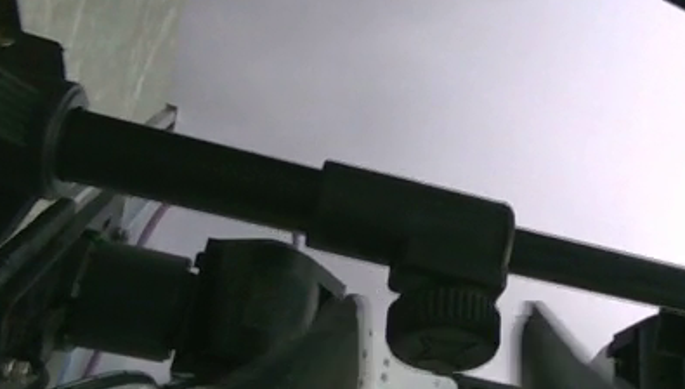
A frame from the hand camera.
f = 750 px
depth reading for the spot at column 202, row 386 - 42.4 centimetres
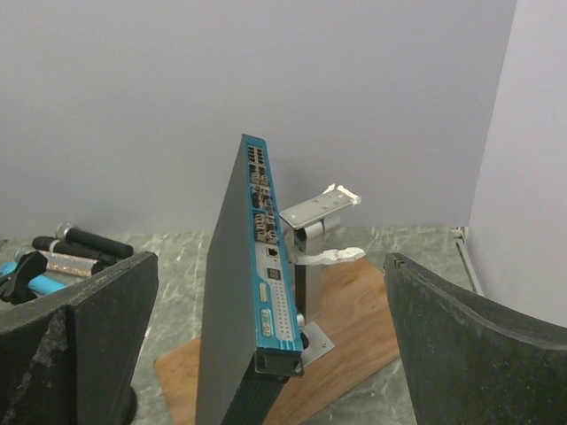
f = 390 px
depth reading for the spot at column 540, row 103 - 53.3 centimetres
